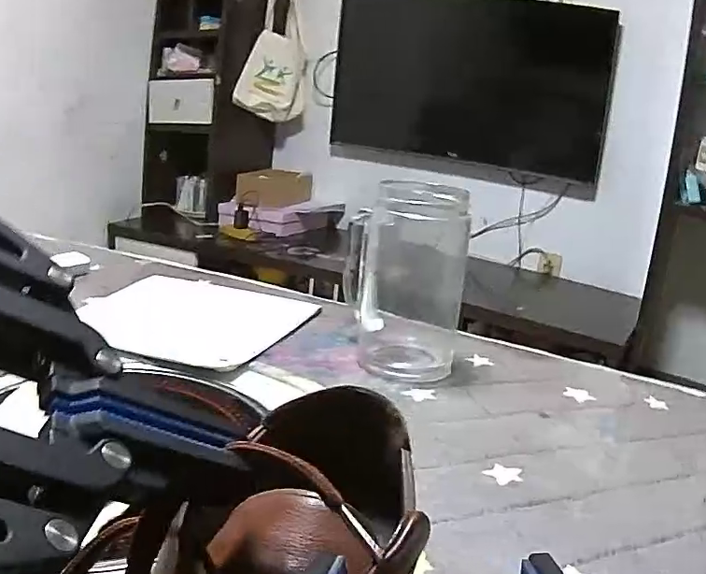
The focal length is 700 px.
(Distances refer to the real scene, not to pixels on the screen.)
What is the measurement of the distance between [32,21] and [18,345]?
2.436 metres

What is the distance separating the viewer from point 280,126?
283.3cm

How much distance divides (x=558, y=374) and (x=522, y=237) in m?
1.959

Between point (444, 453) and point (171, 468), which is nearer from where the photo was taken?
point (171, 468)

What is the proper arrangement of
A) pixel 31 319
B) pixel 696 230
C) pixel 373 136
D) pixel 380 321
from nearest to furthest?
1. pixel 31 319
2. pixel 380 321
3. pixel 696 230
4. pixel 373 136

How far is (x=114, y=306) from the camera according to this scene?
2.021 ft

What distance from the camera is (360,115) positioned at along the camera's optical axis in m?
2.630

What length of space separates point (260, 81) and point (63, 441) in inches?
103.62

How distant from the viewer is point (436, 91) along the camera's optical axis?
8.060 ft

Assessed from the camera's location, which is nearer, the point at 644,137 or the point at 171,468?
the point at 171,468

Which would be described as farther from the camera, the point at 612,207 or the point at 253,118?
the point at 253,118

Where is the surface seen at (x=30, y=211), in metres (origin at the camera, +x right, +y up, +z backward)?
(-1.167, 0.304, -2.328)

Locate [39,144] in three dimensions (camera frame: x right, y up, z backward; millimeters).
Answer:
(-1130, 541, -2305)

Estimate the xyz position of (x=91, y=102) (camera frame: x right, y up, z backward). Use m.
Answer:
(-1.001, 0.723, -2.468)

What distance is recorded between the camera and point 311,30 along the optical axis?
2665 mm

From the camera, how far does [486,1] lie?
229.6cm

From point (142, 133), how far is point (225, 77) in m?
0.434

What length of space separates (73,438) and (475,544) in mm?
237

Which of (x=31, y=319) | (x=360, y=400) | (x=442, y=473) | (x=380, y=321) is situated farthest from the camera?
(x=380, y=321)

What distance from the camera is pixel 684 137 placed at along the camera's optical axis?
5.766ft

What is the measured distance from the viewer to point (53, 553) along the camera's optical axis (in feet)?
0.379

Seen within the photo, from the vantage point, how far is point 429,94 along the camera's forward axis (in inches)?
97.36

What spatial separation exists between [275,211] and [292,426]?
7.617 feet
